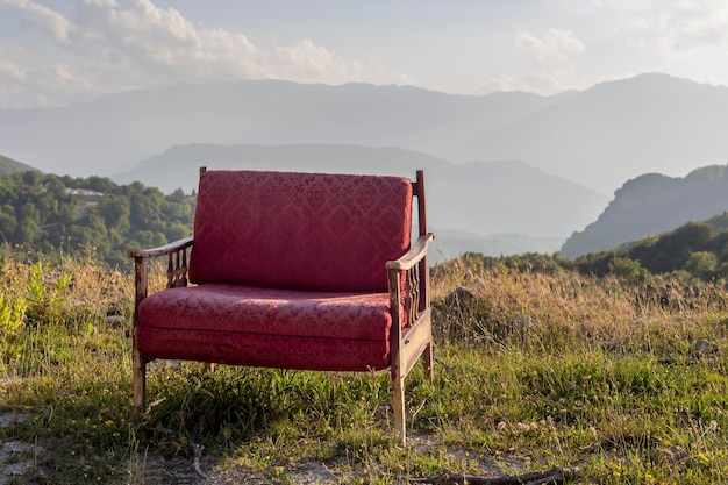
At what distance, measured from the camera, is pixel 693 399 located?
3.78 meters

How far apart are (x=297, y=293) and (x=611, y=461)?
1832mm

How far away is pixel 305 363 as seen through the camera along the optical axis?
348 centimetres

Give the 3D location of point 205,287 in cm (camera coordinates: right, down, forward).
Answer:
(-89, 25, 411)

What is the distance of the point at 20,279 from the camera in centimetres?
654

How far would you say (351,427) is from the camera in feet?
11.8

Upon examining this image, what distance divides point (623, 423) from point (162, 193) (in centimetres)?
4624

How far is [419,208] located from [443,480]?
179 centimetres

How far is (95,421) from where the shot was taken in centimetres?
366

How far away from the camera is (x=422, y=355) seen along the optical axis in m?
4.54

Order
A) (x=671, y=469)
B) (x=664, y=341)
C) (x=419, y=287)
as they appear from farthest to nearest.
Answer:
(x=664, y=341) → (x=419, y=287) → (x=671, y=469)

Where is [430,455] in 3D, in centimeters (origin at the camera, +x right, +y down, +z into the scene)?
(30, 97, 334)

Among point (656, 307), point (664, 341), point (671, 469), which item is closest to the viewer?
point (671, 469)

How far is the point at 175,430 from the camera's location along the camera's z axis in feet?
12.0

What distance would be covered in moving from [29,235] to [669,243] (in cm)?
2585

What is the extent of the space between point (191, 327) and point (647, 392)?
244 centimetres

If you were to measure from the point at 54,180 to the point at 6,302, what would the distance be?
43383 mm

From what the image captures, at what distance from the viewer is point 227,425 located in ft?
12.0

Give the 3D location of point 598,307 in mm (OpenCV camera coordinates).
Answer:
(1963, 546, 6160)

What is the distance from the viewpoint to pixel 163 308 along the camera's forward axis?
11.9 feet

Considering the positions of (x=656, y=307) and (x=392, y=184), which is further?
(x=656, y=307)

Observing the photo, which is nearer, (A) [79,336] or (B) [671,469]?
(B) [671,469]

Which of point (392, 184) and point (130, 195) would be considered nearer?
point (392, 184)
